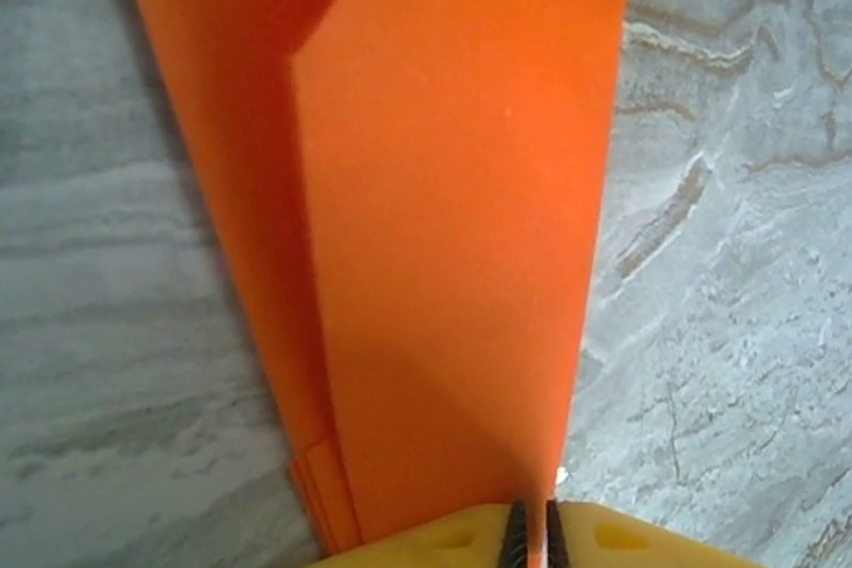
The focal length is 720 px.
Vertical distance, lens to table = 62 mm.
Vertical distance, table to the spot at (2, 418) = 0 mm.
